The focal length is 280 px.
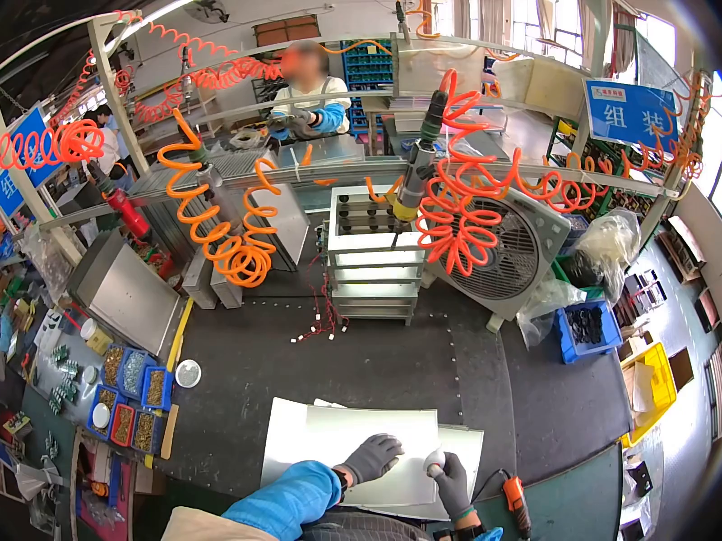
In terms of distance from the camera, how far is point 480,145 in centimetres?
159.9

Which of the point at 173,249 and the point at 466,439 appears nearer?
the point at 466,439

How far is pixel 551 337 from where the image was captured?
77.3 centimetres

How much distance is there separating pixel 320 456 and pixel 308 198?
1.080 metres

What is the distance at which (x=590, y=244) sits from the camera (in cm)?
68.9

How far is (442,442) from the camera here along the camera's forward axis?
1.873 feet

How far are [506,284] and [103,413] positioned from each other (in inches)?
54.92

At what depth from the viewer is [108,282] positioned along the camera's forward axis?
59.3cm

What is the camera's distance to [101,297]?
0.570m

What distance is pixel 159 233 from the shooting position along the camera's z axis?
0.919 m

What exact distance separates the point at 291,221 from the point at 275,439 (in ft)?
2.488

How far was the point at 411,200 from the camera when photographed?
42.7 cm

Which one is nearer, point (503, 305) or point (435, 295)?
point (503, 305)

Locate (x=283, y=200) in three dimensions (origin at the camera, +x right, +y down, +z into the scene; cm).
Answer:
(-29.1, -26.4, 99.3)

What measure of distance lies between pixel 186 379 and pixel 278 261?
0.544 m

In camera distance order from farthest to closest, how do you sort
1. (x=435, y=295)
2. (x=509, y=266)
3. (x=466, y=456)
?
(x=435, y=295) → (x=509, y=266) → (x=466, y=456)

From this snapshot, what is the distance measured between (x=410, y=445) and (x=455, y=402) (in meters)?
0.202

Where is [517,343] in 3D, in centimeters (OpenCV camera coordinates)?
(51.8, 23.7, 78.5)

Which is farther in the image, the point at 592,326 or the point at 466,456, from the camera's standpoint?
the point at 592,326

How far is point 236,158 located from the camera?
2.694 feet

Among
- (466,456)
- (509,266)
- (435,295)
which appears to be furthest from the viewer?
(435,295)

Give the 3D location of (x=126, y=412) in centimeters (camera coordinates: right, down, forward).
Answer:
(-77.2, 48.5, 57.8)

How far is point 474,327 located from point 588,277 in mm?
455
